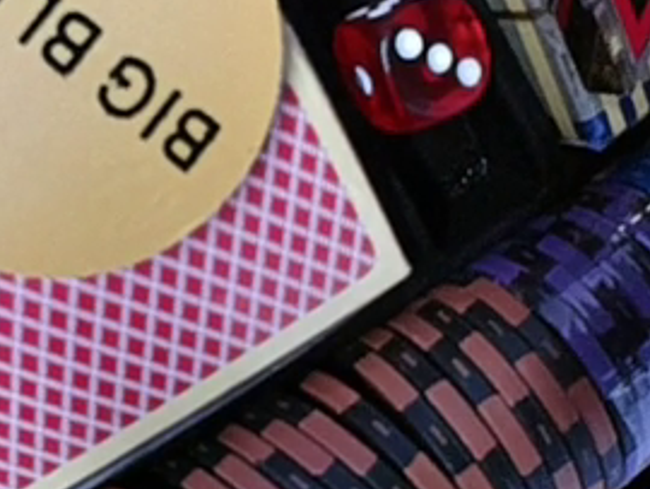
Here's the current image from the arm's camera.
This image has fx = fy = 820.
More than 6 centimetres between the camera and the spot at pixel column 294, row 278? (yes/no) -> Yes.
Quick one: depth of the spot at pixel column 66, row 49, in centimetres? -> 7.7 centimetres.
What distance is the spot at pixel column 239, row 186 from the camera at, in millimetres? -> 91 millimetres.
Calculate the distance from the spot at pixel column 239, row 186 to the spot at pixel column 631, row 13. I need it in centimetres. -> 5.3 centimetres.
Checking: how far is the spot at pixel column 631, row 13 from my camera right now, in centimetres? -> 9.4 centimetres.
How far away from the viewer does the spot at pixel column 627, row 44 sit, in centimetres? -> 9.5 centimetres.
